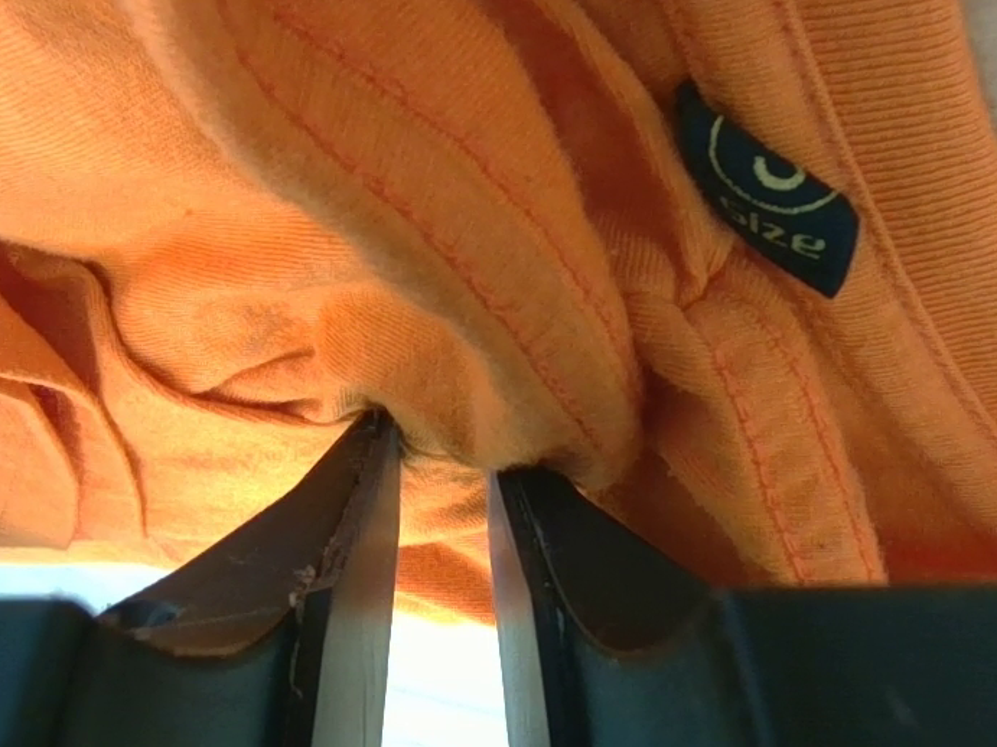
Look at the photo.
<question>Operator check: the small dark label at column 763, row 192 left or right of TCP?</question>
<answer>right</answer>
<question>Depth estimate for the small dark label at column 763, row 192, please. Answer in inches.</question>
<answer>around 3.5in</answer>
